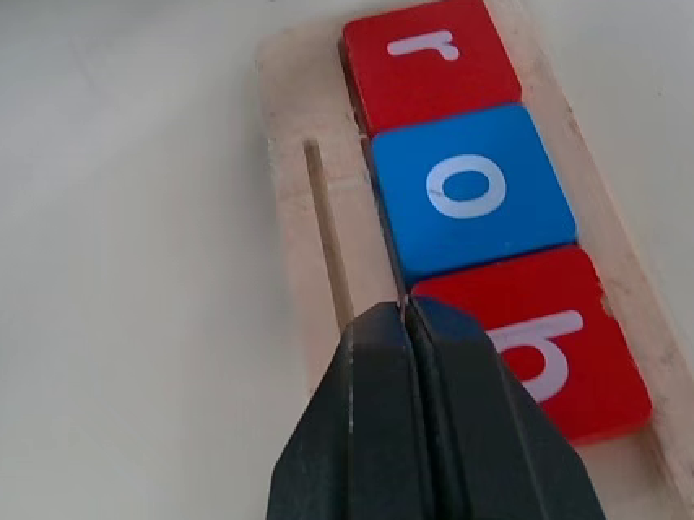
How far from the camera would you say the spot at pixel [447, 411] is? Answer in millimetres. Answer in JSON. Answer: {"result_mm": 66}
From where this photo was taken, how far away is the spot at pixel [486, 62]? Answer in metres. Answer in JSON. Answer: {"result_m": 0.131}
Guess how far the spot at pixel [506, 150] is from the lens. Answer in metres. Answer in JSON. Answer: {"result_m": 0.118}
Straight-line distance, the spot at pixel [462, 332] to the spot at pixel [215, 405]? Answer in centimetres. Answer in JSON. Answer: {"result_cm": 5.8}
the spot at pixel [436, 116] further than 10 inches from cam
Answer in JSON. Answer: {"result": false}
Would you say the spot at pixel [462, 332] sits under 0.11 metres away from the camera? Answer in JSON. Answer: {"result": true}
